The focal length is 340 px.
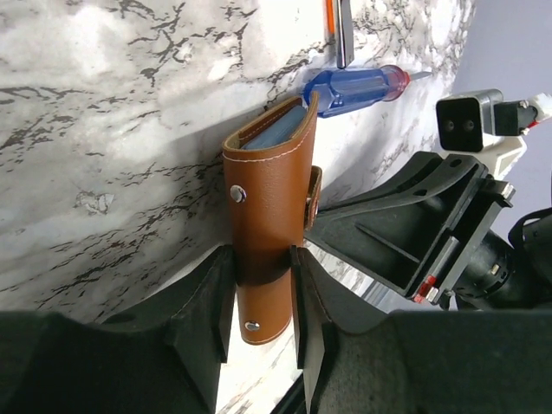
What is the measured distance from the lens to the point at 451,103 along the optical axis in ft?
0.822

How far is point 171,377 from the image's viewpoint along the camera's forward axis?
0.069m

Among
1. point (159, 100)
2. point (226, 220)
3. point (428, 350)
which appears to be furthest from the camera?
point (226, 220)

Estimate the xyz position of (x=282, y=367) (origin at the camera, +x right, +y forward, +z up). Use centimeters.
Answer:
(0.5, 30.1, -14.4)

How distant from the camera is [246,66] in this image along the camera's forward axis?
0.446ft

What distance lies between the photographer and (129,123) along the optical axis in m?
0.104

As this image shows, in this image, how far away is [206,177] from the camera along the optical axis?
0.140 metres

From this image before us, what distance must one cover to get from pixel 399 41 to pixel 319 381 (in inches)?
10.11

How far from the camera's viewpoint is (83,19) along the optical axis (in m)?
0.085

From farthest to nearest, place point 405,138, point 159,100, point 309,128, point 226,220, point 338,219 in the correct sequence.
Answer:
point 405,138 > point 338,219 > point 226,220 > point 309,128 > point 159,100

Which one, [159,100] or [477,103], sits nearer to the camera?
[159,100]

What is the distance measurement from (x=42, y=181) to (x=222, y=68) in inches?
2.81

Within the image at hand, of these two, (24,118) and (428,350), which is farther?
(24,118)

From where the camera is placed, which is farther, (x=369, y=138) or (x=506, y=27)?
(x=506, y=27)

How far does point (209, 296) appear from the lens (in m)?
0.104

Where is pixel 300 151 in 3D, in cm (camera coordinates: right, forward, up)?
(0.9, 12.4, 2.0)

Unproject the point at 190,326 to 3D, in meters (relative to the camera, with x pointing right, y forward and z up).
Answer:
(-0.021, 0.082, -0.029)

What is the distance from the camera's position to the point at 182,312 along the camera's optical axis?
79 mm

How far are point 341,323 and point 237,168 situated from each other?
0.224 ft

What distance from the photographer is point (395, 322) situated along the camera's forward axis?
0.037m

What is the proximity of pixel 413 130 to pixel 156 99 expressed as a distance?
1.102 ft

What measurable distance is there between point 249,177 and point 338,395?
0.076 metres

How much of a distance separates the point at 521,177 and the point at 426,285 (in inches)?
14.97
